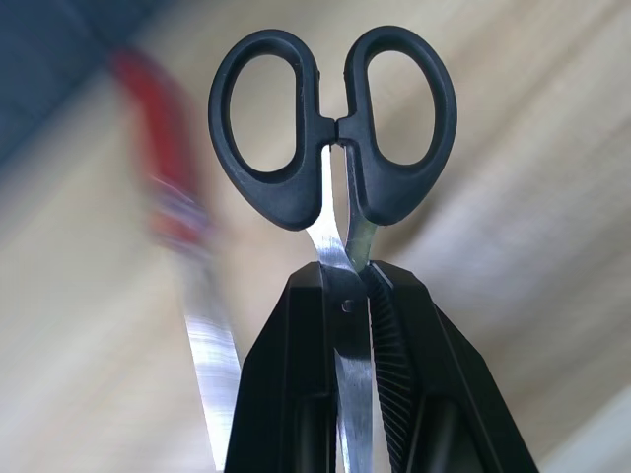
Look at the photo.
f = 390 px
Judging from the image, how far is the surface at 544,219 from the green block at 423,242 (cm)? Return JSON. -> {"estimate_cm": null}
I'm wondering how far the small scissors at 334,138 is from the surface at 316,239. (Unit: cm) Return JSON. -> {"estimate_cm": 2.3}
